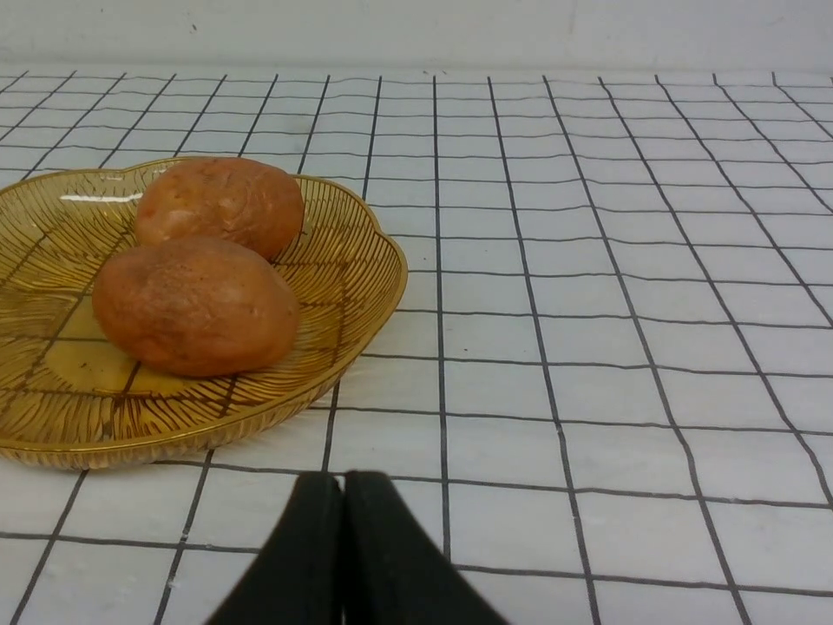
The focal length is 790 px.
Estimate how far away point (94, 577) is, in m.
0.277
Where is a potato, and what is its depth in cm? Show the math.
Location: (193, 302)
Edges: (93, 307), (298, 307)
Size in the image = 298 - 93 = 205 px
Real size ≈ 9.0 cm
Distance = focal length · real size / size in the image = 790 · 9.0 / 205 = 34.7 cm
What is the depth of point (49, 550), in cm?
28.8
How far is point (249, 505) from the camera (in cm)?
30.2
